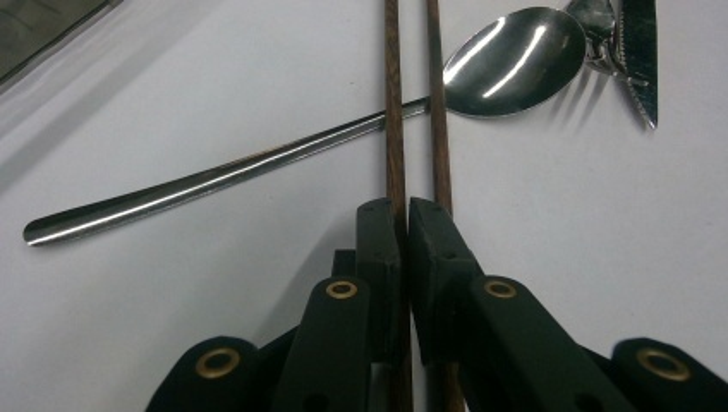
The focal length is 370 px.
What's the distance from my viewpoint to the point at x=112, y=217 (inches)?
4.4 inches

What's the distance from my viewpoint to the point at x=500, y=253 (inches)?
4.6 inches

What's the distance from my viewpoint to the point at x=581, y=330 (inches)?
4.3 inches

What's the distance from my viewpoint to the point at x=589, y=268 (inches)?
4.6 inches

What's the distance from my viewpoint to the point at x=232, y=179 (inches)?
4.7 inches

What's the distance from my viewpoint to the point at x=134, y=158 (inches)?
4.8 inches

